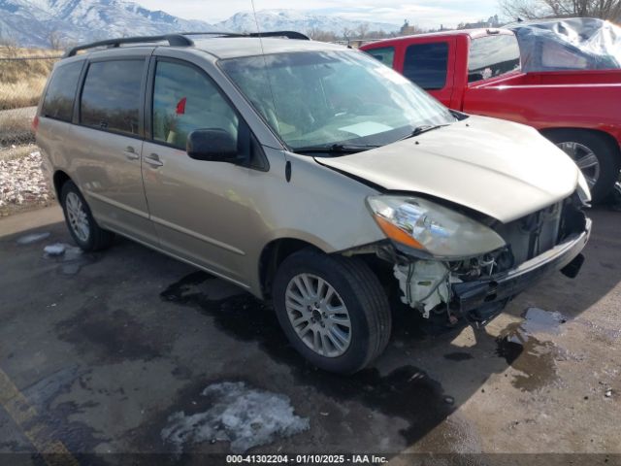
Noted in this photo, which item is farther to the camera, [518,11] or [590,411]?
[518,11]

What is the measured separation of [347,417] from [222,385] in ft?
2.55

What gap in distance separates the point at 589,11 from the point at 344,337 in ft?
60.6

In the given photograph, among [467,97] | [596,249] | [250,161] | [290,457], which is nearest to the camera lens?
[290,457]

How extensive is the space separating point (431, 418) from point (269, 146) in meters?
1.74

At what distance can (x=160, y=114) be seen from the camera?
3553 millimetres

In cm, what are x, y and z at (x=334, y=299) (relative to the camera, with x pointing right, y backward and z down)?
(14, -280, 38)

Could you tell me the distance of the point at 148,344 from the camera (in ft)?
11.1

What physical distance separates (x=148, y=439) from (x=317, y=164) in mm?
1685

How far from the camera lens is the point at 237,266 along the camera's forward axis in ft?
10.7

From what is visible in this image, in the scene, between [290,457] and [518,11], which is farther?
[518,11]

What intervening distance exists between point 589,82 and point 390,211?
18.1 ft

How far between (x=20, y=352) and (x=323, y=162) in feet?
8.13

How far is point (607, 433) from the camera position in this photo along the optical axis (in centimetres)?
239

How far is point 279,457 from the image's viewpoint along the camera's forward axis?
7.80 feet

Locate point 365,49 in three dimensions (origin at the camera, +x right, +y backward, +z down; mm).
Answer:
(732, -6570, -2455)

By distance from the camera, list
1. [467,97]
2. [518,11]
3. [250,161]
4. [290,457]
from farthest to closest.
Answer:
[518,11]
[467,97]
[250,161]
[290,457]

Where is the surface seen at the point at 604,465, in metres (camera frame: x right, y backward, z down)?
(1.33, -2.22, 1.05)

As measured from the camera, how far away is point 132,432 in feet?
8.50

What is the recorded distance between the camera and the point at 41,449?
2.52 m

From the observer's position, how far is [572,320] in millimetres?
3324

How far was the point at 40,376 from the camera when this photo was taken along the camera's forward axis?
10.2 feet

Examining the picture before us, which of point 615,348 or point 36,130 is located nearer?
point 615,348
